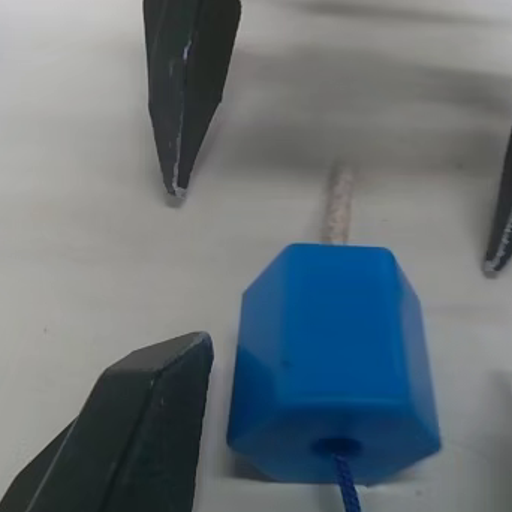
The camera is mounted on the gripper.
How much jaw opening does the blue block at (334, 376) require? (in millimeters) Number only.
30
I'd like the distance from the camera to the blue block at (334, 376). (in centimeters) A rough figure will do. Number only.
8
